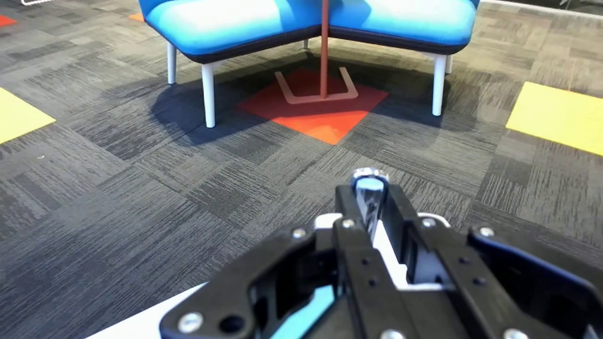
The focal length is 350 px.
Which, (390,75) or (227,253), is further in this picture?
(390,75)

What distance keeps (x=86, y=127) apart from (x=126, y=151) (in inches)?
12.83

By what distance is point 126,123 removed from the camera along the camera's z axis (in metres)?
1.745

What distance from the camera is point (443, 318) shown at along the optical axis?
0.279ft

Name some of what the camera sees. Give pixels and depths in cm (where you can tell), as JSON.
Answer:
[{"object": "bowl", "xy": [305, 312]}, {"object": "shiny handle", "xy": [369, 190], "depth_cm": 15.8}]

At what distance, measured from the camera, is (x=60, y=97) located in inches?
76.00

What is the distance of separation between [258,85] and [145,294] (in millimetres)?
1408

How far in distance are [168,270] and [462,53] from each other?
2.442 meters

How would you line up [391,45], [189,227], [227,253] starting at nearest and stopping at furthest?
[227,253], [189,227], [391,45]

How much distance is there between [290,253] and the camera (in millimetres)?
110

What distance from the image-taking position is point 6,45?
2483 millimetres

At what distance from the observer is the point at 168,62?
6.635 ft

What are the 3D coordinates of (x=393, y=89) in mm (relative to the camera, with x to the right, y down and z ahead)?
(536, -489, 2091)

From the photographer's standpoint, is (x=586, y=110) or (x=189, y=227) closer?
(x=189, y=227)

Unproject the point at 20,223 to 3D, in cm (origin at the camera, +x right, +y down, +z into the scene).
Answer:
(-100.4, 18.8, 122.9)

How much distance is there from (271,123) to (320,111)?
0.287 meters

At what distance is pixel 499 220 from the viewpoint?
1294 millimetres

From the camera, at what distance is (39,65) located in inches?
87.98
